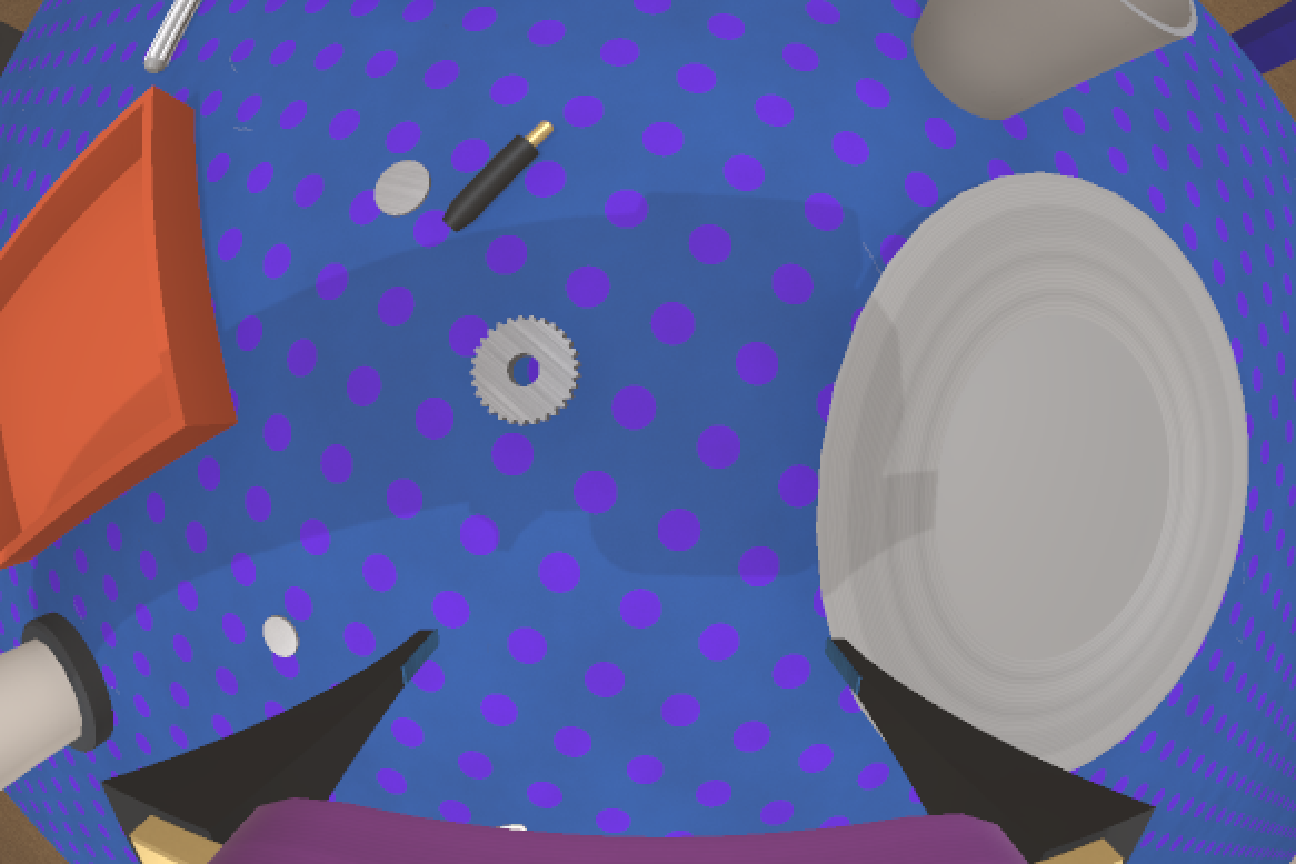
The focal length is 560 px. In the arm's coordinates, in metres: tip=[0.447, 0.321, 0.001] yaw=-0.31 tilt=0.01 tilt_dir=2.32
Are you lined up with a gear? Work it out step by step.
Gear: pixel (547, 380)
Spot straight below the gripper: (635, 583)
Offset right in the image ≈ -0.029 m
Offset up in the image ≈ 0.070 m
Image right, in the arm's axes = (cos(yaw), sin(yaw)) = (cos(-0.31), sin(-0.31)) = (0.952, -0.305)
Image up, in the arm's axes = (-sin(yaw), cos(yaw)) = (0.305, 0.952)
Move = offset right * image right + offset up * image up = -0.029 * (0.952, -0.305) + 0.070 * (0.305, 0.952) = (-0.006, 0.075) m
New position = tip + move = (0.447, 0.321) + (-0.006, 0.075) = (0.441, 0.396) m
Distance to move = sqrt((-0.006)^2 + 0.075^2) = 0.075 m
Lined up (within 0.02 m)? 0.075 >= 0.02, so no
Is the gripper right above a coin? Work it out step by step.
Coin: pixel (281, 636)
Spot straight below the gripper: (635, 583)
Offset right in the image ≈ -0.149 m
Offset up in the image ≈ -0.031 m
Image right, in the arm's axes = (cos(yaw), sin(yaw)) = (cos(-0.31), sin(-0.31)) = (0.952, -0.305)
Image up, in the arm's axes = (-sin(yaw), cos(yaw)) = (0.305, 0.952)
Move = offset right * image right + offset up * image up = -0.149 * (0.952, -0.305) + (-0.031) * (0.305, 0.952) = (-0.151, 0.016) m
New position = tip + move = (0.447, 0.321) + (-0.151, 0.016) = (0.296, 0.337) m
Distance to move = sqrt((-0.151)^2 + 0.016^2) = 0.152 m
Lined up (within 0.02 m)? 0.152 >= 0.02, so no
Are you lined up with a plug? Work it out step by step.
Plug: pixel (494, 178)
Spot straight below the gripper: (635, 583)
Offset right in the image ≈ -0.049 m
Offset up in the image ≈ 0.141 m
Image right, in the arm's axes = (cos(yaw), sin(yaw)) = (cos(-0.31), sin(-0.31)) = (0.952, -0.305)
Image up, in the arm's axes = (-sin(yaw), cos(yaw)) = (0.305, 0.952)
Move = offset right * image right + offset up * image up = -0.049 * (0.952, -0.305) + 0.141 * (0.305, 0.952) = (-0.004, 0.149) m
New position = tip + move = (0.447, 0.321) + (-0.004, 0.149) = (0.443, 0.470) m
Distance to move = sqrt((-0.004)^2 + 0.149^2) = 0.149 m
Lined up (within 0.02 m)? 0.149 >= 0.02, so no
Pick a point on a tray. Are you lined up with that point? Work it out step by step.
Tray: pixel (92, 338)
Spot straight below the gripper: (635, 583)
Offset right in the image ≈ -0.276 m
Offset up in the image ≈ 0.108 m
Image right, in the arm's axes = (cos(yaw), sin(yaw)) = (cos(-0.31), sin(-0.31)) = (0.952, -0.305)
Image up, in the arm's axes = (-sin(yaw), cos(yaw)) = (0.305, 0.952)
Move = offset right * image right + offset up * image up = -0.276 * (0.952, -0.305) + 0.108 * (0.305, 0.952) = (-0.230, 0.187) m
New position = tip + move = (0.447, 0.321) + (-0.230, 0.187) = (0.217, 0.508) m
Distance to move = sqrt((-0.230)^2 + 0.187^2) = 0.296 m
Lined up (within 0.02 m)? 0.296 >= 0.02, so no
